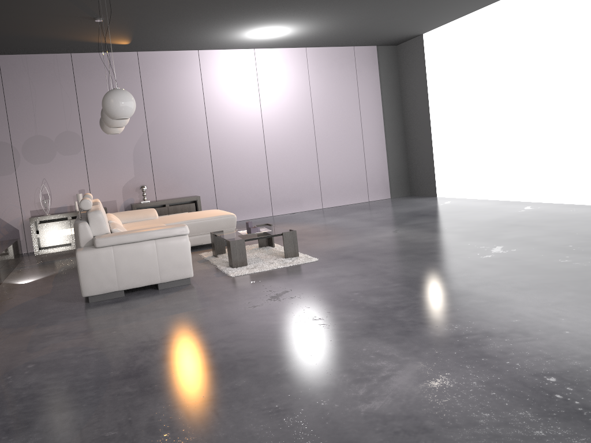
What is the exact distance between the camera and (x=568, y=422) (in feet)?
5.90

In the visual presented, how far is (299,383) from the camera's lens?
91.7 inches

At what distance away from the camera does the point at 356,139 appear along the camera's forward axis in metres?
9.86

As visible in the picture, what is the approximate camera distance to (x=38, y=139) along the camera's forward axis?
7.84 metres

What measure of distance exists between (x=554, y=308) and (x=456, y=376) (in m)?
1.08

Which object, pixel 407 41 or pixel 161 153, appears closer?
pixel 161 153

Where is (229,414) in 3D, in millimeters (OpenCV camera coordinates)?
(-274, 904, 2117)

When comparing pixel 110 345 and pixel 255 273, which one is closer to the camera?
pixel 110 345

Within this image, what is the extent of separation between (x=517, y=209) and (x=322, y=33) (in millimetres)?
4137

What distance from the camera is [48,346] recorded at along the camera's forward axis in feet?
10.6

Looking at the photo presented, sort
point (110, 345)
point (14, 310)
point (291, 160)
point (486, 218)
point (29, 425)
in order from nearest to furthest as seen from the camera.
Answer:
point (29, 425) < point (110, 345) < point (14, 310) < point (486, 218) < point (291, 160)

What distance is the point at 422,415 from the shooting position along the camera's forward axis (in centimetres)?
195

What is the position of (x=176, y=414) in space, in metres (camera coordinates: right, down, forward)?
(-0.50, 0.92, 2.17)

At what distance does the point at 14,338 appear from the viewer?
3.50 metres

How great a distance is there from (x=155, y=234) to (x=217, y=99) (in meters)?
4.86

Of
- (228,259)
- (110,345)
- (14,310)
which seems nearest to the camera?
(110,345)

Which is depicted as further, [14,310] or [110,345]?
[14,310]

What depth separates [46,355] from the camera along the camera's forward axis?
3082 mm

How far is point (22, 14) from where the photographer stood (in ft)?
19.4

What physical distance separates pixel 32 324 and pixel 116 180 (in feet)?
15.5

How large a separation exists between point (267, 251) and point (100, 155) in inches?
156

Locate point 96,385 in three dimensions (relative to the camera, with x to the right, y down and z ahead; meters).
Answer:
(-1.00, 0.95, 2.56)

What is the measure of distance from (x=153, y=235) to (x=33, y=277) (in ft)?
7.28
